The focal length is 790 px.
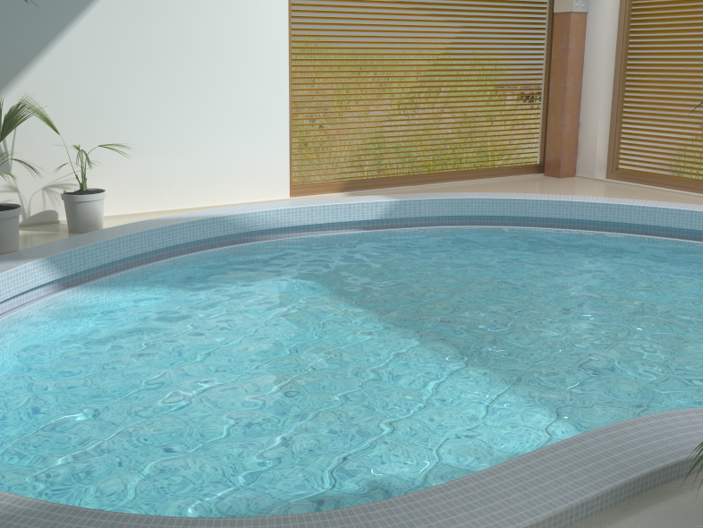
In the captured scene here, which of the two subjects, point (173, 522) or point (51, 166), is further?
point (51, 166)

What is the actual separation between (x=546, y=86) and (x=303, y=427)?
27.3 feet

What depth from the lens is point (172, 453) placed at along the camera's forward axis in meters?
3.83

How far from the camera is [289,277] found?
688 cm

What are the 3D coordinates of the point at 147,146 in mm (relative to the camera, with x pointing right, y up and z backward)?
(-2113, 1215, -8078)

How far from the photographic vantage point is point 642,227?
8686mm

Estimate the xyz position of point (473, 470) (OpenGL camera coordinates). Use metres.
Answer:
(0.56, -0.95, -3.74)

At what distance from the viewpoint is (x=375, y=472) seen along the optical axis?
3696 millimetres

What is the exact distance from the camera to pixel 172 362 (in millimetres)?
4946

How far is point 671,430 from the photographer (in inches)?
135

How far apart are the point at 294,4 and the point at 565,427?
649 cm

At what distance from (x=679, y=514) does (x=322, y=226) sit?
5988mm

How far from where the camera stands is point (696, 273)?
7.18m

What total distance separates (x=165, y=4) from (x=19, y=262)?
10.8 ft

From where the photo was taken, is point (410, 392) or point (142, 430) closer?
point (142, 430)

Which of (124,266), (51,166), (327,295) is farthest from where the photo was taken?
(51,166)

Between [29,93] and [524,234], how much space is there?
5264 mm

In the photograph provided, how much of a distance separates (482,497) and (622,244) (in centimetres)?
592

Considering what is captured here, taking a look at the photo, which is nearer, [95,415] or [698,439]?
[698,439]

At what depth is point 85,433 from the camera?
13.1 ft

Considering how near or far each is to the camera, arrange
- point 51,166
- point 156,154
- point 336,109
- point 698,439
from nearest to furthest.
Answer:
point 698,439
point 51,166
point 156,154
point 336,109

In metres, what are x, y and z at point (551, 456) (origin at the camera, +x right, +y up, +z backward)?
(0.78, -0.75, -3.17)

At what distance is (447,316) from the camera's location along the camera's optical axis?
5.91 meters
